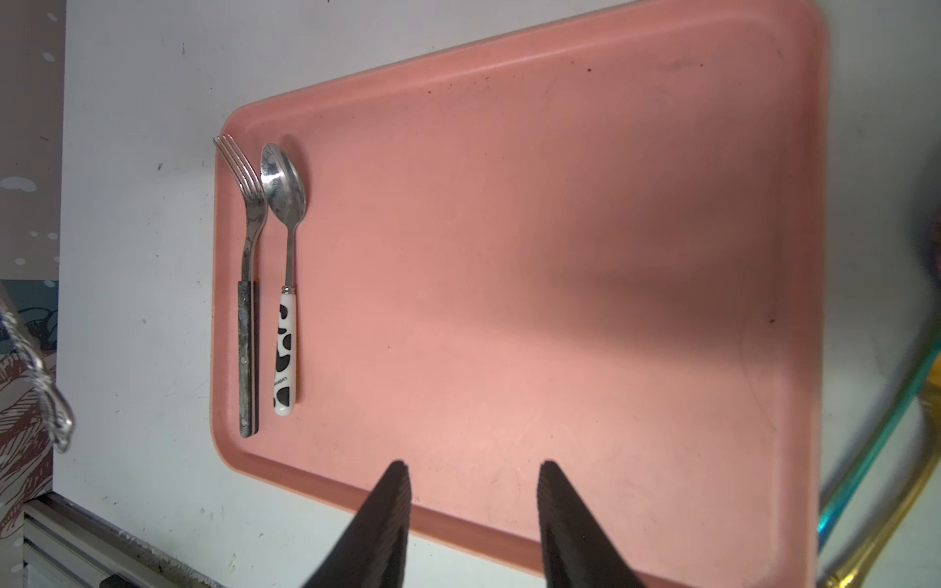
Which of the two, the dark-handled fork or the pink tray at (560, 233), is closer to the fingers of the gripper?
The pink tray.

Is the spoon at (282, 184) rightward of where the gripper currently is? (Y/N)
N.

Point the gripper at the spoon at (282, 184): going by the camera picture, up or down?
Up.

